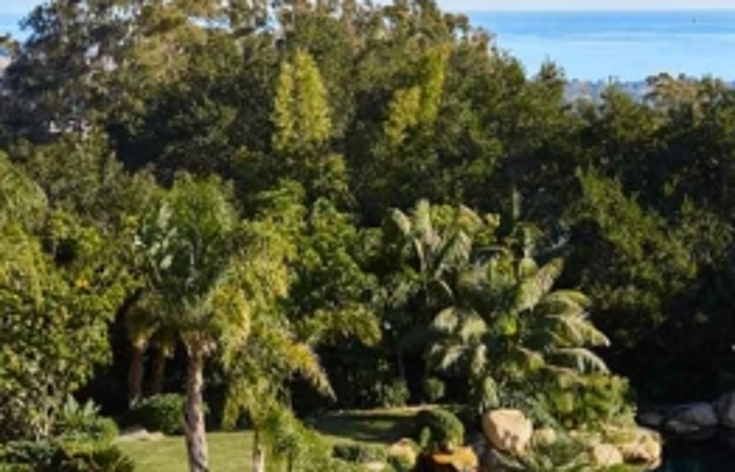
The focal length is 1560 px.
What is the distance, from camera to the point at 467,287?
34.9 meters

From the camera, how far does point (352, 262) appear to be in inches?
1402

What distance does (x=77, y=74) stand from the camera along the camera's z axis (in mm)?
64696

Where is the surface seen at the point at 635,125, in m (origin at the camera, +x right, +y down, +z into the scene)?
(6.91, -2.86, 40.15)

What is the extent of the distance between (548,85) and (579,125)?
134 inches

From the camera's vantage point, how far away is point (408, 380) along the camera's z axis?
36.8 m

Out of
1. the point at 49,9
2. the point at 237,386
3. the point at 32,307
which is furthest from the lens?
the point at 49,9

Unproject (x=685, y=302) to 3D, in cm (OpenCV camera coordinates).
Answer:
(781, 161, 3795)

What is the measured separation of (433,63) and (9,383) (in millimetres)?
18773

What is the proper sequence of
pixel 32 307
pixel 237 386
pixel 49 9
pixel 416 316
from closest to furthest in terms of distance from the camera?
pixel 237 386 → pixel 32 307 → pixel 416 316 → pixel 49 9

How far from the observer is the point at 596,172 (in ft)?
128

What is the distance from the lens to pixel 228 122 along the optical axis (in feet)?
148

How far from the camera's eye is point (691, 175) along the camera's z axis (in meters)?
39.9

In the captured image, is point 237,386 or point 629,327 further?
point 629,327

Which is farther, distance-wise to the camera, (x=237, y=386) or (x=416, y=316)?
(x=416, y=316)

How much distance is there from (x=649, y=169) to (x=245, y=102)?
41.6 ft

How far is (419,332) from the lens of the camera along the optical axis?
34592 mm

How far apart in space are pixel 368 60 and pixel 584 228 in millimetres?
13476

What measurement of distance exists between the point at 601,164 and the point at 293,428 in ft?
60.8

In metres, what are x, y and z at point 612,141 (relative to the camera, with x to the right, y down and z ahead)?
(6.37, -2.44, 40.39)

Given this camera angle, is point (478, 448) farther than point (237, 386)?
Yes

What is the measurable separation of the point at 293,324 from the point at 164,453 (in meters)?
4.71

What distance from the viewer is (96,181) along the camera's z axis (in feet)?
123
